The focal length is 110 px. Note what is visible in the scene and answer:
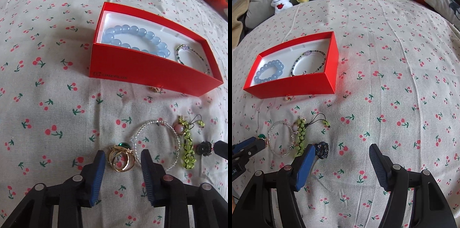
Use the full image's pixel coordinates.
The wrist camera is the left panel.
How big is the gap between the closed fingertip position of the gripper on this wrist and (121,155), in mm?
7

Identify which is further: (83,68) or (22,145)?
(83,68)

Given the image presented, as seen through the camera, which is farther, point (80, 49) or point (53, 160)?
point (80, 49)

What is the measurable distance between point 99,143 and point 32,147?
7.5cm

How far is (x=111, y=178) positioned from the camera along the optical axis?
123mm

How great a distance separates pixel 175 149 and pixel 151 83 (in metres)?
0.091

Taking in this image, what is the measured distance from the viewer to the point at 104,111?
14.1 centimetres

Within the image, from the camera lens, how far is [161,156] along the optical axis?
142mm

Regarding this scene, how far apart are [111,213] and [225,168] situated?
205mm

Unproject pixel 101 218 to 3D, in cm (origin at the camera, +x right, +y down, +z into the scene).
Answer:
(-1.6, 11.0, 10.3)

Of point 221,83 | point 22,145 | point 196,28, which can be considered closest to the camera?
point 22,145

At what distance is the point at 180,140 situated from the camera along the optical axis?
15.3cm

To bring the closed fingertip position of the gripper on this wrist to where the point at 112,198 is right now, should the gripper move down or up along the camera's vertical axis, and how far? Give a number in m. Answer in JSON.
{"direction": "down", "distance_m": 0.050}

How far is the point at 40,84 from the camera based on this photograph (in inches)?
5.05

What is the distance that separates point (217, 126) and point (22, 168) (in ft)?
0.952

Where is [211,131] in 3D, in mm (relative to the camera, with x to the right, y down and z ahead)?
(161, 28, 167)

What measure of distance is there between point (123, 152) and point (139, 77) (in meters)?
0.088

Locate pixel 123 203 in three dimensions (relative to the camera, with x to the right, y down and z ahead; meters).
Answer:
(0.008, 0.096, 0.114)

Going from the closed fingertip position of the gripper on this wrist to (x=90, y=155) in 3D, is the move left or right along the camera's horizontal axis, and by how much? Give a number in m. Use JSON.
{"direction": "left", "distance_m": 0.035}

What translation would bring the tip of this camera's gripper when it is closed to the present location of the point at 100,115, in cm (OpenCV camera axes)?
(-2.5, -3.8, 1.0)

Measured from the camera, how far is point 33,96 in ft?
0.405

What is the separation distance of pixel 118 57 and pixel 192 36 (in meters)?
0.153

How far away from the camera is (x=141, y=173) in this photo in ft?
0.430

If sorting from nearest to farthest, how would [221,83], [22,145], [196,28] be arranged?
[22,145]
[221,83]
[196,28]

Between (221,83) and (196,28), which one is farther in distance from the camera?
(196,28)

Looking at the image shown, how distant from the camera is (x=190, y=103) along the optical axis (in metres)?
0.173

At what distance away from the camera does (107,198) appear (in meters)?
0.113
